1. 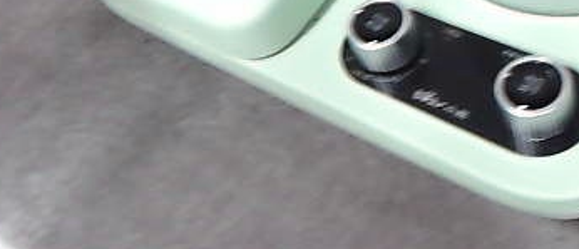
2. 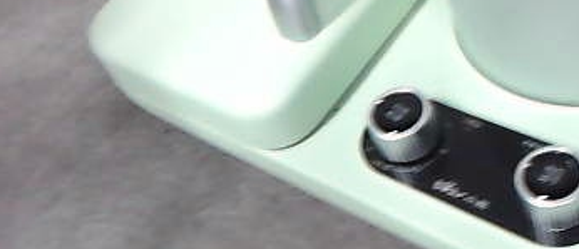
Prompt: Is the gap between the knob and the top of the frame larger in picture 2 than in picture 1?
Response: yes

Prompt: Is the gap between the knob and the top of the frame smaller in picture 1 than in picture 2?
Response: yes

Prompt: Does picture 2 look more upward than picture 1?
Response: yes

